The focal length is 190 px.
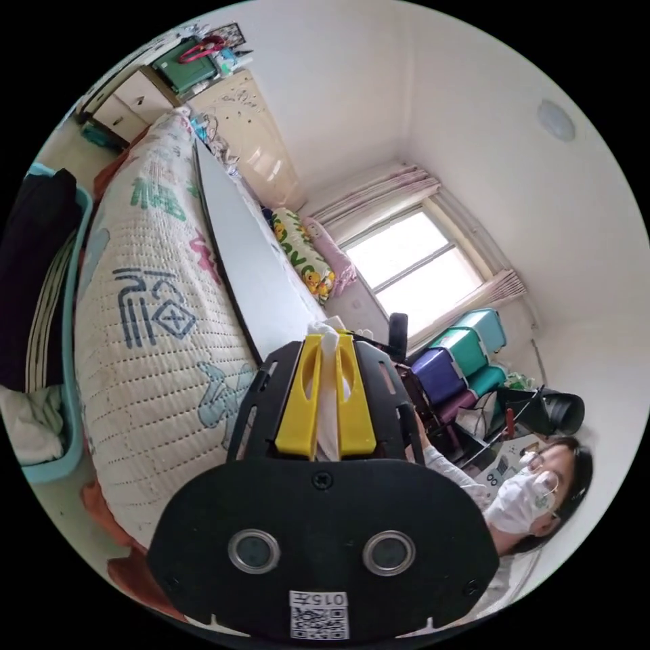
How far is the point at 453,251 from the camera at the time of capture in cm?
270.7

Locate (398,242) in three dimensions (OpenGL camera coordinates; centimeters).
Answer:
(122.9, 154.9, -292.6)

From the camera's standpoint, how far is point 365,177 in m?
2.680

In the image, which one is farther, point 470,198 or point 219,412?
point 470,198

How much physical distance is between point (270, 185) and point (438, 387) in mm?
3368

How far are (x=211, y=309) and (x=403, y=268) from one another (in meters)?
3.150

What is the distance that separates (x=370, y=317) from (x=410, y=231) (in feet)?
5.976

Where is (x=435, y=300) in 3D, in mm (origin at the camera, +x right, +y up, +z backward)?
(1698, 499, -2668)

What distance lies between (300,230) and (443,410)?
256.9 centimetres

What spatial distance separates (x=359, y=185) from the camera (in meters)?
2.663

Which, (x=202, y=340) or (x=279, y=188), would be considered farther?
(x=279, y=188)

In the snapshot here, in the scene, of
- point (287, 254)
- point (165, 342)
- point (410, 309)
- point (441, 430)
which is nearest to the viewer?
point (165, 342)

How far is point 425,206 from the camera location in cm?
289.0

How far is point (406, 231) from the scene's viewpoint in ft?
9.595

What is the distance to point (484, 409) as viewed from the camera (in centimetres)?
125.0

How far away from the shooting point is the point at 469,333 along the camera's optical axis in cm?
165.3

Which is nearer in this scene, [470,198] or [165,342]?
[165,342]

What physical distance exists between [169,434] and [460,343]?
2159 millimetres

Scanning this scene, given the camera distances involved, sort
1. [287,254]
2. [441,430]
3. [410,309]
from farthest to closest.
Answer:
[410,309], [287,254], [441,430]

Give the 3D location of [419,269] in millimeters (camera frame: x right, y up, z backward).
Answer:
(1508, 1017, -2795)

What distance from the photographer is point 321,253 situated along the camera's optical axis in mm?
2181

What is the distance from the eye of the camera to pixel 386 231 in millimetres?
2995

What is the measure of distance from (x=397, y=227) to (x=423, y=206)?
0.817m
